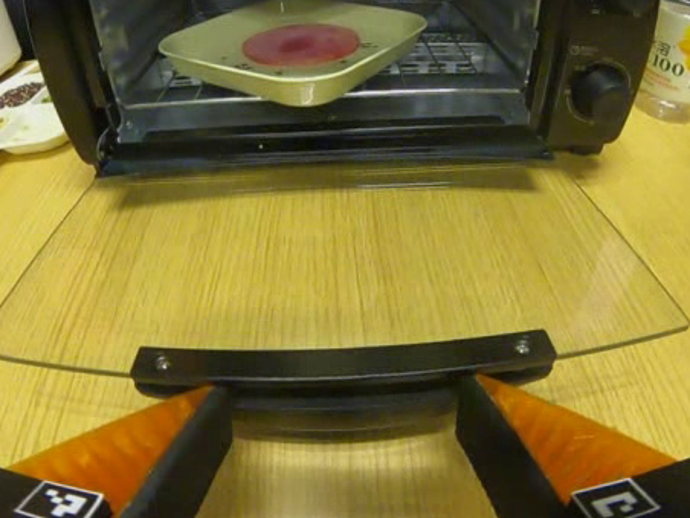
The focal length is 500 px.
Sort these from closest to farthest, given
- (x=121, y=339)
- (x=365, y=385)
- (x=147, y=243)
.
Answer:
(x=365, y=385) → (x=121, y=339) → (x=147, y=243)

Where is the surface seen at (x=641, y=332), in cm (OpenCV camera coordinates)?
(13.3, 4.3, 19.1)

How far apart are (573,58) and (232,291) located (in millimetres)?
214

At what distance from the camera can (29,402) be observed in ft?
0.55

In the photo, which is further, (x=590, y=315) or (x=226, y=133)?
(x=226, y=133)

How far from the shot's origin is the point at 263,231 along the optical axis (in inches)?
9.63

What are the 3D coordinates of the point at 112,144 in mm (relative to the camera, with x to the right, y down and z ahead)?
(-135, -70, 251)

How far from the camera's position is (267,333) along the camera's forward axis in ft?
0.65

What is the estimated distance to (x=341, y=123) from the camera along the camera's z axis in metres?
0.25

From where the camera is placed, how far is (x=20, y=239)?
0.793 feet

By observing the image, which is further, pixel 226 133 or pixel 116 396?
pixel 226 133

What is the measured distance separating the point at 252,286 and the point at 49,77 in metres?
0.16

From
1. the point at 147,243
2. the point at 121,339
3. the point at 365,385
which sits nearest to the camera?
the point at 365,385

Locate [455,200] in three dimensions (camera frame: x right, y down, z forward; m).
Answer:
(0.060, -0.035, 0.258)

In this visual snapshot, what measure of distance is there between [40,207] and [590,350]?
31.2 cm

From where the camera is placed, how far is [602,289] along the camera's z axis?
0.21m

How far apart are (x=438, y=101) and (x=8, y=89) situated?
0.40 m

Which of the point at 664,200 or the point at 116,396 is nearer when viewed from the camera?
the point at 116,396

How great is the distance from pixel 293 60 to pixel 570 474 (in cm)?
25.3

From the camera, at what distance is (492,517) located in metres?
0.14

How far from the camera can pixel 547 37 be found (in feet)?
0.69

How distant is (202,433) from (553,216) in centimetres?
21.0

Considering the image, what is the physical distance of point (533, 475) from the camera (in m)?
0.10
